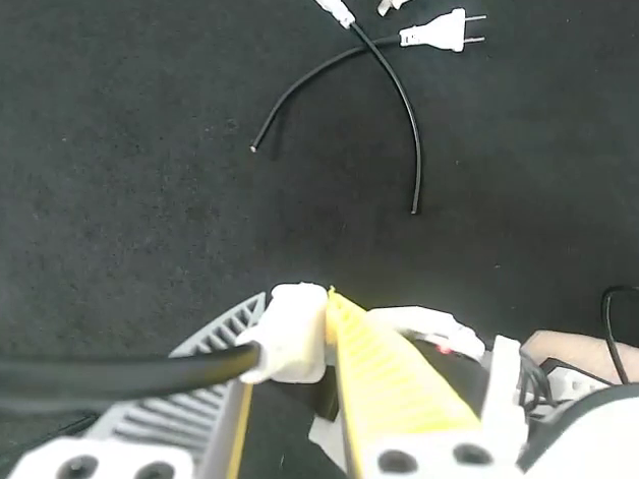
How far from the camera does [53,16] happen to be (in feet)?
0.905

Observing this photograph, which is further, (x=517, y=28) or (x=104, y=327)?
(x=517, y=28)

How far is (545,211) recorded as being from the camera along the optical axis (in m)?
0.297

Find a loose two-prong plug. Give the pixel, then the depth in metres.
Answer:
[441,33], 0.302 metres

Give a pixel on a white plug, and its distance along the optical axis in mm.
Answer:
(295, 333), 115 mm

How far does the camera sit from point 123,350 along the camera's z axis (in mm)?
256

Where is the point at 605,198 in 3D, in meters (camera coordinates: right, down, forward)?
(0.183, -0.026, 0.302)

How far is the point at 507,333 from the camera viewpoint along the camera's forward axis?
11.16 inches

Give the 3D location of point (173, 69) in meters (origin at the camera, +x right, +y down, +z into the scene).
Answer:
(-0.089, -0.104, 0.280)

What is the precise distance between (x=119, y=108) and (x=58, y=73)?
4.2 cm

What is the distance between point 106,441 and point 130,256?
0.668 feet

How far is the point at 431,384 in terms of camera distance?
0.095m

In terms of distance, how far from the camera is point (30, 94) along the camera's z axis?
0.268 meters

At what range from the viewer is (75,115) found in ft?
0.884

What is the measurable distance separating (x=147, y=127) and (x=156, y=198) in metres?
0.044

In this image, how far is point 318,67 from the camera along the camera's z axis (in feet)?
0.953

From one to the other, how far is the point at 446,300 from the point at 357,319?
17.7cm

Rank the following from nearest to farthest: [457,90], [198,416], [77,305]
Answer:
[198,416], [77,305], [457,90]

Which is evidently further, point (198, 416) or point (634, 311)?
point (634, 311)
